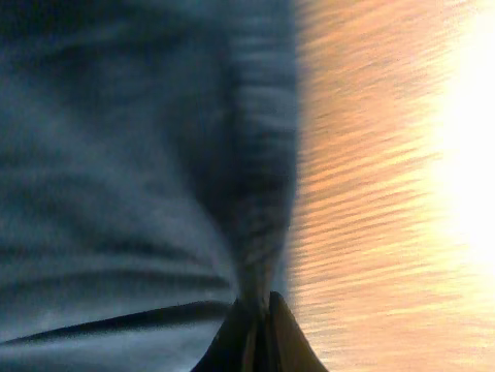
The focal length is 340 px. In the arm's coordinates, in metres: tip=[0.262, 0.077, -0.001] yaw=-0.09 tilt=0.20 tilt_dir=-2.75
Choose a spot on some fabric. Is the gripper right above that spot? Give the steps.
Fabric: pixel (116, 103)
Spot straight below the gripper: (264, 282)
Offset right in the picture ≈ -0.039 m
Offset up in the picture ≈ 0.053 m
Picture right, in the arm's axes = (cos(yaw), sin(yaw)) = (cos(-0.09), sin(-0.09)) = (0.996, -0.090)
Picture up, in the arm's axes = (-sin(yaw), cos(yaw)) = (0.090, 0.996)
Move = offset right * picture right + offset up * picture up = -0.039 * (0.996, -0.090) + 0.053 * (0.090, 0.996) = (-0.034, 0.056) m
Target = tip + move = (0.262, 0.077) + (-0.034, 0.056) = (0.228, 0.133) m
Distance to move = sqrt((-0.034)^2 + 0.056^2) = 0.066 m
Lined up (within 0.02 m)? 0.066 >= 0.02, so no
